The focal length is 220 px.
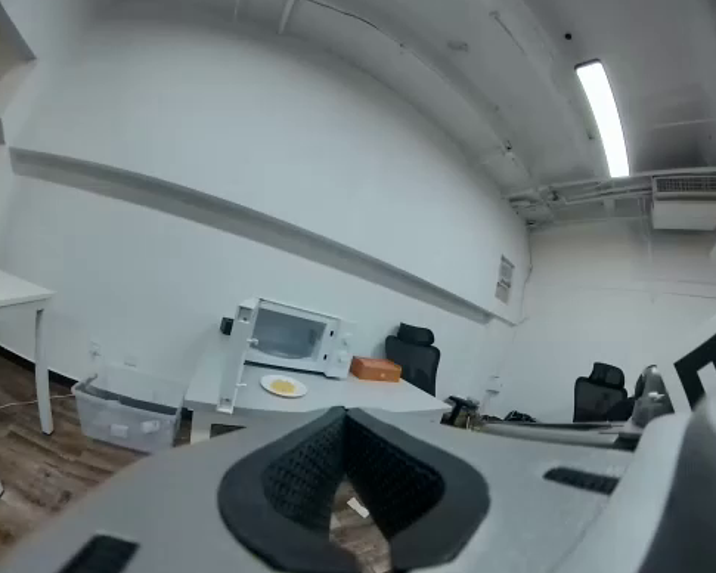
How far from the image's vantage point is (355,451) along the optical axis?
0.296 feet

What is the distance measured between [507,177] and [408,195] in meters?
1.675

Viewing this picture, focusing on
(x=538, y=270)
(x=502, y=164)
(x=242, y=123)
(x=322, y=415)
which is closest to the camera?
(x=322, y=415)

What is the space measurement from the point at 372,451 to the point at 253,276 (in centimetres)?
149.0

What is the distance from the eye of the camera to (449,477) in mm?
49

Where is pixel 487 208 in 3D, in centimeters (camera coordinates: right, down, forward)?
(158.8, -96.2, 248.8)

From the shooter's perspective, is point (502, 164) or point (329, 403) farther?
point (502, 164)

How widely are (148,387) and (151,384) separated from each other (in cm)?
3.1

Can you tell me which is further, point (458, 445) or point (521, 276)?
point (521, 276)

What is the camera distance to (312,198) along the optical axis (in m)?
1.439

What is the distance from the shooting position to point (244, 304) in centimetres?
43.3

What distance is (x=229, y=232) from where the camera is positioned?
1.310 m

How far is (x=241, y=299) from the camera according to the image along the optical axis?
1352 mm

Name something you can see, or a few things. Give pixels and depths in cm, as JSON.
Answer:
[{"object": "microwave", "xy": [288, 335], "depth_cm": 108.0}]

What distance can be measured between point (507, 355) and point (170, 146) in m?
4.301

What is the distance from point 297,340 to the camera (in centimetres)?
110.1

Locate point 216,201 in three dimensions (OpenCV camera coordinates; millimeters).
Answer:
(-877, -547, 1212)

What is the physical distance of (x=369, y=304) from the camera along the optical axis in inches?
71.76
